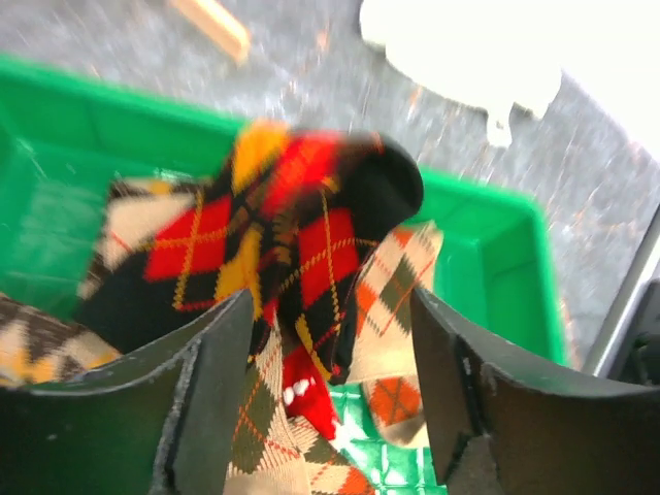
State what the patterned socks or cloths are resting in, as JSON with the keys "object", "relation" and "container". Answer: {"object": "patterned socks or cloths", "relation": "in", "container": "green plastic tray"}
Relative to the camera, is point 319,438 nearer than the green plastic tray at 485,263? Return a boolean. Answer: True
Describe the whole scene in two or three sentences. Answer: A pair of dark gripper fingers reaches over a green plastic tray holding several pieces of argyle-patterned fabric that look like socks, one of them black, red and yellow and raised between the fingers. The tray sits on a speckled grey surface. A white object and a light wooden-looking piece lie beyond it.
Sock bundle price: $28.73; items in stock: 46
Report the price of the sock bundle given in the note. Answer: $28.73
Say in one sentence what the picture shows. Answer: A gripper is handling argyle-patterned fabric, probably socks, over a green tray on a grey speckled surface.
